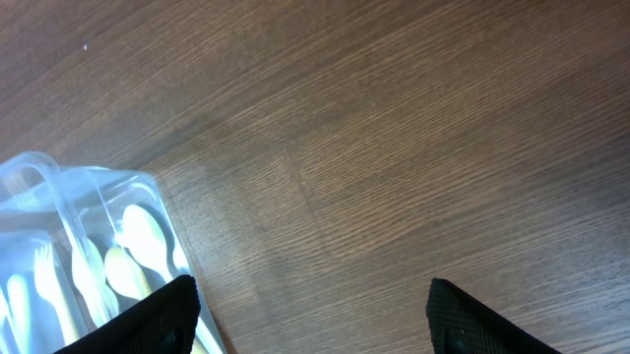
[request] How far should the hand move laterally to line up with the white fork at (x=46, y=283)? Answer in centimeters. A rough figure will do. Reply in plain English.
[reply] Roughly 27 cm left for the white fork at (x=46, y=283).
[request] How far ahead along the tool axis is the white fork at (x=46, y=283) from the TCP? Answer in centimeters. A rough figure will do. Reply in plain English.
[reply] About 17 cm.
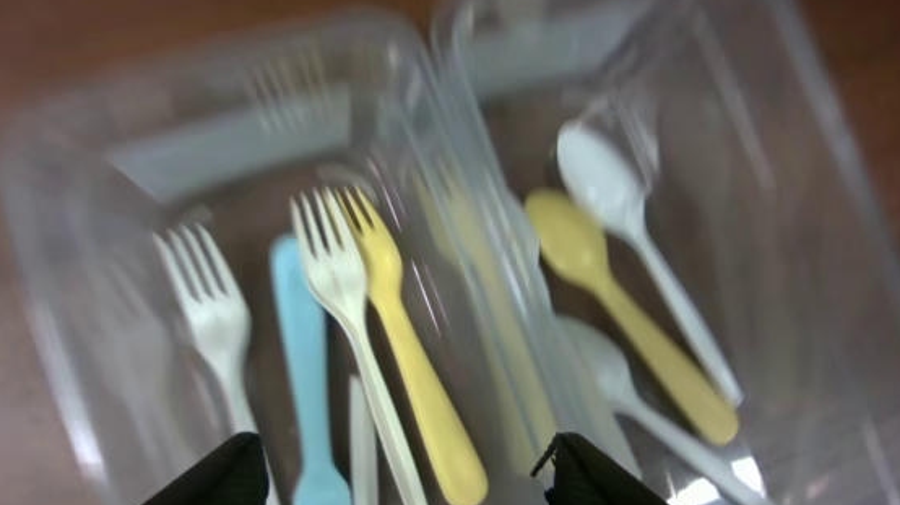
[request] How far should the hand move laterally to line up with the yellow plastic spoon at (x=569, y=231)? Answer in centimeters. A rough figure will do. Reply in plain English.
[reply] Roughly 8 cm right for the yellow plastic spoon at (x=569, y=231).
[request] How far ahead along the tool axis is the white fork at (x=212, y=302) from the TCP? Answer in centimeters. A rough figure will do. Reply in plain English.
[reply] About 14 cm.
